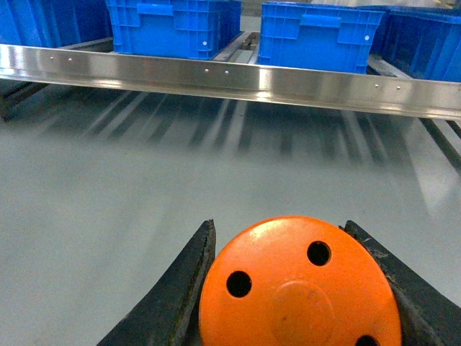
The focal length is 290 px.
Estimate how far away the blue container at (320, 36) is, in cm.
81.5
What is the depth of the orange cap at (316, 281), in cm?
7.0
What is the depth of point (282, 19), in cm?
79.6
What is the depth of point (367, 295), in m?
0.07
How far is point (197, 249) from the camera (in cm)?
7.8
